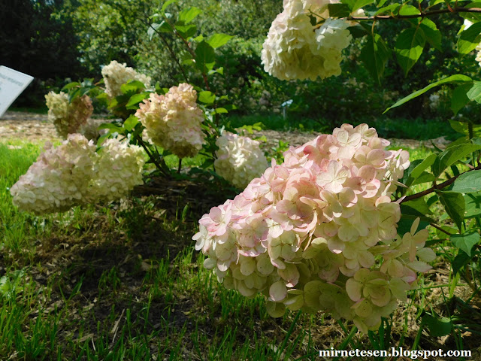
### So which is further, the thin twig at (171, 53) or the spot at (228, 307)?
For the thin twig at (171, 53) versus the spot at (228, 307), the deeper object is the thin twig at (171, 53).

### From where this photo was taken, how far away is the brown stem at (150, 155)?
The distance between the lens and the brown stem at (150, 155) is 47 in.

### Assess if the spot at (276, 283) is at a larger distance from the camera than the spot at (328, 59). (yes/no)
No.

